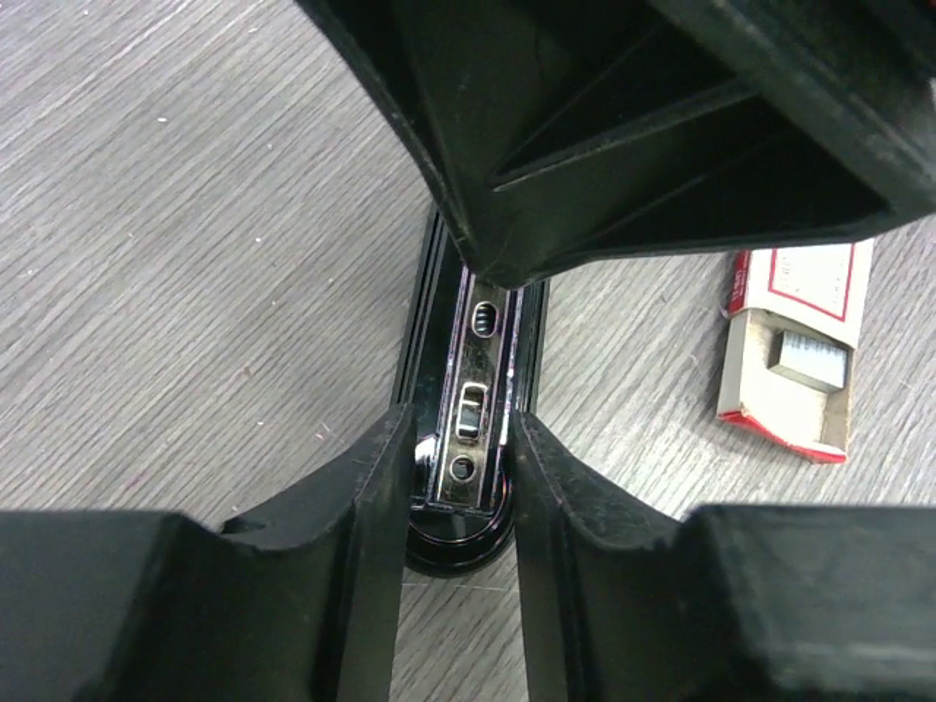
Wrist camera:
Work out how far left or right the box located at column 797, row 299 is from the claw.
99 mm right.
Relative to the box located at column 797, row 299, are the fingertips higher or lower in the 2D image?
Lower.
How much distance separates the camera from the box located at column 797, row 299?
Around 167 mm.
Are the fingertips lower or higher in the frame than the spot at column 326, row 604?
Higher.
